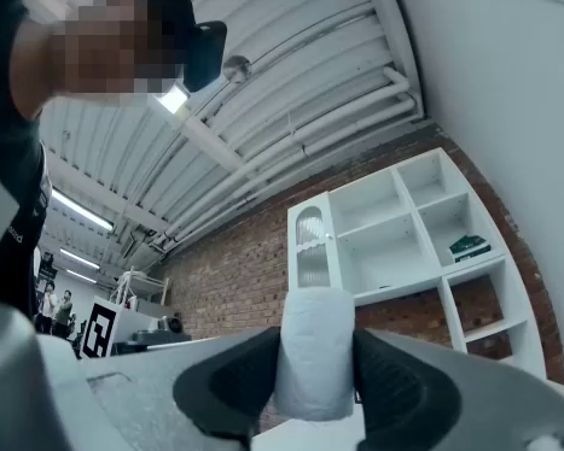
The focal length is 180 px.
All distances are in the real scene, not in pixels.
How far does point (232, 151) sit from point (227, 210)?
2.339 feet

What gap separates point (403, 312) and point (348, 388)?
1.021 m

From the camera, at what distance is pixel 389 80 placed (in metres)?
1.319

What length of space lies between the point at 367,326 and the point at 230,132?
7.284 ft

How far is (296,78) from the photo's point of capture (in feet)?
4.837

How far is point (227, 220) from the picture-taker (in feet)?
8.463

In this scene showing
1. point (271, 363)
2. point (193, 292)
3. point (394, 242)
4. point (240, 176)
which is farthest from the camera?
point (193, 292)

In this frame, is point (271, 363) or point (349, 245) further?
point (349, 245)

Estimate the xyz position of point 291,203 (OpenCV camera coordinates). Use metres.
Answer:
(0.096, -0.230, 1.881)

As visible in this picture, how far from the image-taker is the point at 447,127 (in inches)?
41.22

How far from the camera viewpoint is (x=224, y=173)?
239.9cm

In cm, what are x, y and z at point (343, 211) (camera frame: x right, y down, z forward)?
(43.6, -10.3, 125.3)

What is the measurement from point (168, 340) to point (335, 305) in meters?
0.183

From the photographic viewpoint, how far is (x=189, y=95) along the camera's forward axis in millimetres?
1267

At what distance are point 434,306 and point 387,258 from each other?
382mm

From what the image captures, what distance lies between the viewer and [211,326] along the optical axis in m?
1.777

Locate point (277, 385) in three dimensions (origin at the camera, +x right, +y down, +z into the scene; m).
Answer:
(-0.007, 0.094, 0.088)

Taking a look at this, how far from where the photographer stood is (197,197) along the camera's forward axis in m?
2.776

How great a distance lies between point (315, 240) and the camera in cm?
101.3

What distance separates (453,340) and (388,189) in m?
0.939

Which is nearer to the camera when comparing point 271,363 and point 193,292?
point 271,363

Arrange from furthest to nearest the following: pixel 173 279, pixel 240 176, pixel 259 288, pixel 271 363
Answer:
pixel 173 279
pixel 240 176
pixel 259 288
pixel 271 363
